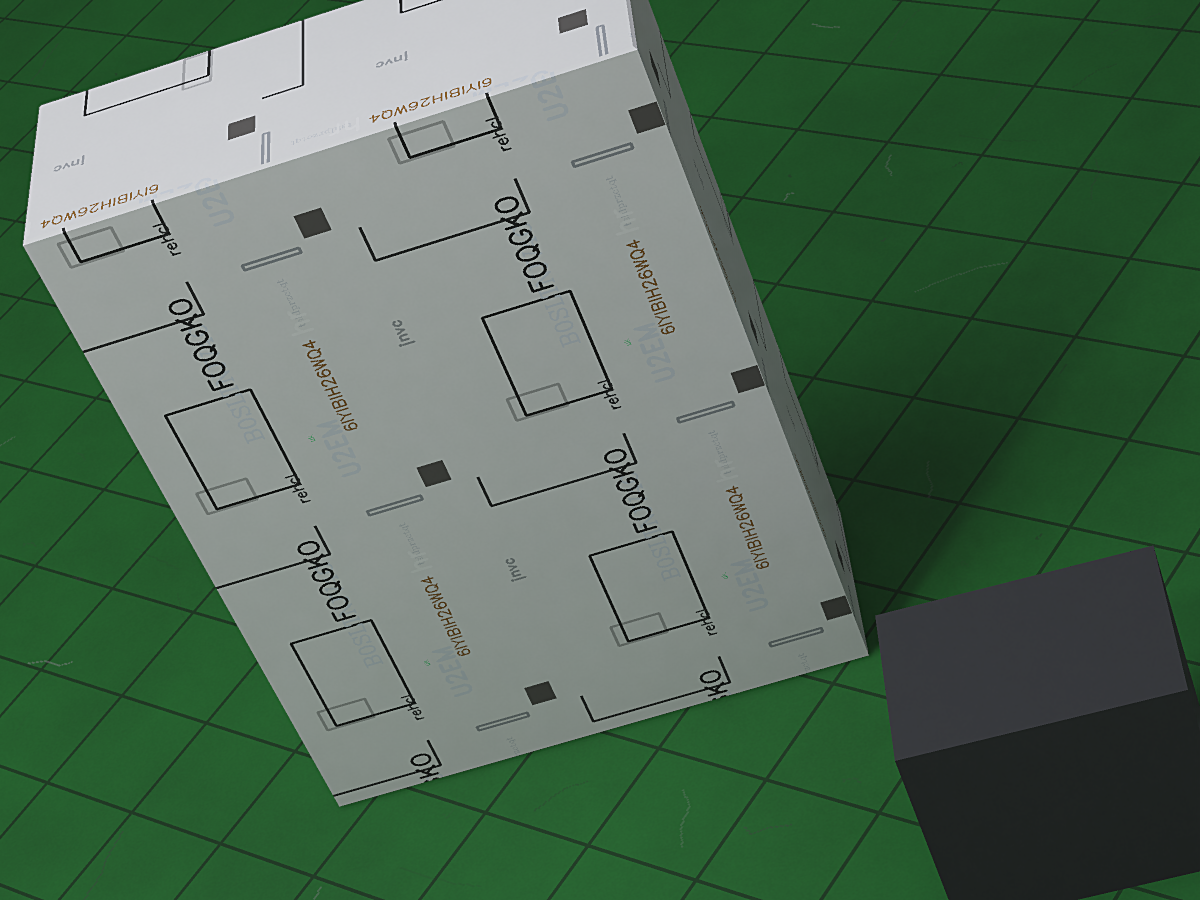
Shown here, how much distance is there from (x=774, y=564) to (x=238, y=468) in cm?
14.5

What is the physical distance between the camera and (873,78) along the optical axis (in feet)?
3.449

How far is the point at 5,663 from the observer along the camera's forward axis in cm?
97.0

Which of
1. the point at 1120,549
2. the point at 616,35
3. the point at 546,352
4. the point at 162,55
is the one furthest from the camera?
the point at 162,55

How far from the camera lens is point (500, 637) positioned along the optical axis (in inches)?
32.96

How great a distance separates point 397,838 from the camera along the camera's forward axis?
859mm

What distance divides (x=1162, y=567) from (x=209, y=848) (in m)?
0.277

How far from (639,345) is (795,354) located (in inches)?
7.36

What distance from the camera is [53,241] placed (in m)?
0.744

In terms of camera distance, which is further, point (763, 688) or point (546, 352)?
point (763, 688)

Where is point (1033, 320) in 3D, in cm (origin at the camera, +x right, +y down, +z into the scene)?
(13.0, -3.9, 93.3)

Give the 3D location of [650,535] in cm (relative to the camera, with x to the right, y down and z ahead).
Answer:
(1.3, 2.2, 81.8)

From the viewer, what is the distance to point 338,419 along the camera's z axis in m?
0.785

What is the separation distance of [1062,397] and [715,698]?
14.0 cm

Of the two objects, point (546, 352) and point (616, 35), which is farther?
point (546, 352)

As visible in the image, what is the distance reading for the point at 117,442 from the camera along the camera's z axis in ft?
3.400

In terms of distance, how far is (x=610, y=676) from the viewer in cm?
84.9

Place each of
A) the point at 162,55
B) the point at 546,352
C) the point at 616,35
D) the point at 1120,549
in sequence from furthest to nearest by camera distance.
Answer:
the point at 162,55
the point at 1120,549
the point at 546,352
the point at 616,35

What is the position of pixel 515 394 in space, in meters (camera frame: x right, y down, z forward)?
(-0.021, -0.014, 0.784)

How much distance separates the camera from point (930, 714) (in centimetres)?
74.1

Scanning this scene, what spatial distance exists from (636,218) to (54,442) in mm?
356

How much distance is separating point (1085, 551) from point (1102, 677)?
12.6 centimetres
